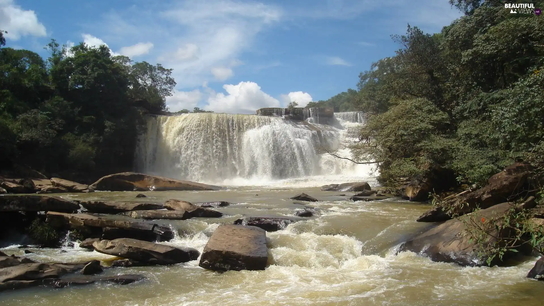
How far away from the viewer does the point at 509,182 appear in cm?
888

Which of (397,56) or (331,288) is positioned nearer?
(331,288)

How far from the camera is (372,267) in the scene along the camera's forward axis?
6.92 meters

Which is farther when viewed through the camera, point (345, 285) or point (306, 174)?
point (306, 174)

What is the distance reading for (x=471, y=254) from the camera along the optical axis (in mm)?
6762

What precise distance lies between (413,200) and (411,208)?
218 cm

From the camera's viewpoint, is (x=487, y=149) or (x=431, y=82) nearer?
(x=487, y=149)

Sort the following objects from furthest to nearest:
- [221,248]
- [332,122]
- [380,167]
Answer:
[332,122]
[380,167]
[221,248]

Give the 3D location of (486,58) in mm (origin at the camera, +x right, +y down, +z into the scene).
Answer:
(8982, -3948, 14961)

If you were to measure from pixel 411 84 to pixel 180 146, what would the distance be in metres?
17.6

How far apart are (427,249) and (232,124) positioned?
77.4 ft

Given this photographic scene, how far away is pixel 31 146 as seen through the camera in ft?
74.0

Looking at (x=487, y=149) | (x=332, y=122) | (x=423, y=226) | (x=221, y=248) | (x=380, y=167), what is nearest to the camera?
(x=221, y=248)

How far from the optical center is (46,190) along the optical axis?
17969 mm

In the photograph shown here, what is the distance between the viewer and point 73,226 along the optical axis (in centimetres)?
906

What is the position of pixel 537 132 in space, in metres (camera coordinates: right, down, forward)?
(6.90, -0.53, 9.30)

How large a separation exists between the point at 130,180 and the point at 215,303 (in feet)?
55.5

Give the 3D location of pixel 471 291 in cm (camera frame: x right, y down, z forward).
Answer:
(308, 214, 550)

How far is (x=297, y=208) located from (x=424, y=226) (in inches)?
178

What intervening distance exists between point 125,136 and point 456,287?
2642cm

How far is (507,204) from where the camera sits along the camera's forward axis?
782cm

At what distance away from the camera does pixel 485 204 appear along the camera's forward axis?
904cm

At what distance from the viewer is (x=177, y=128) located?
28.9m
